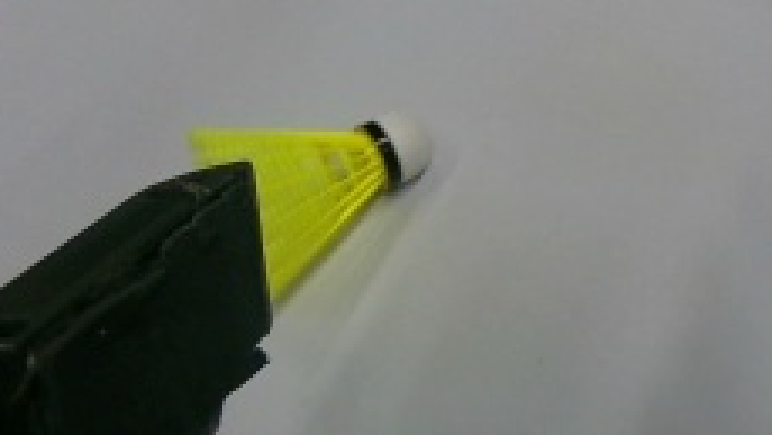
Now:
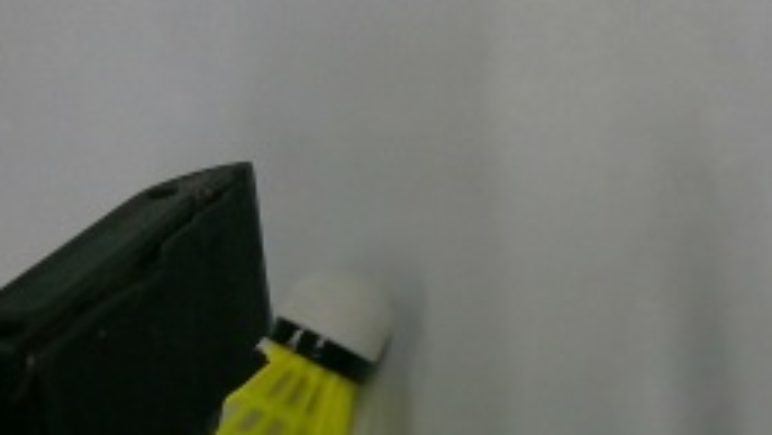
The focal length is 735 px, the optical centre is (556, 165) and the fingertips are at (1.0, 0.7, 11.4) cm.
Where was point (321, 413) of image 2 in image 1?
[365, 182]
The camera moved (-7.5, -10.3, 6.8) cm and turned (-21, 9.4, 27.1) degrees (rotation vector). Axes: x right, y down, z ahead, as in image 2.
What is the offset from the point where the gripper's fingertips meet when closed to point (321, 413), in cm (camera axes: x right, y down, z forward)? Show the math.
Match in image 1: (365, 182)
Lens distortion: small
Corrected for the turn = (365, 182) rotated by (21, -9.4, -27.1) degrees = (188, 33)
Parallax in y = 33 − 413 = -380 px
Pixels from centre = 33 − 165 = -132 px
Depth = (focal length × move down − pixels from centre × move ahead) ÷ parallax = (735 × (-10.3) − (-132) × 6.8) ÷ (-380) = (-7570.5 − (-897.6)) ÷ (-380) = -6672.9 ÷ (-380) = 17.6 cm
Right of the camera = (x − centre x) × depth ÷ focal length = (321 − 556) × 17.6 ÷ 735 = -5.6 cm
Down from the camera = (y − centre y) × depth ÷ focal length = (413 − 165) × 17.6 ÷ 735 = 5.9 cm
Offset = (right, down, depth) − fingertips = (-5.6, 5.9, 17.6) − (1.0, 0.7, 11.4) = (-6.6, 5.2, 6.2) cm
If I closed now, would that point be between the fingertips? no
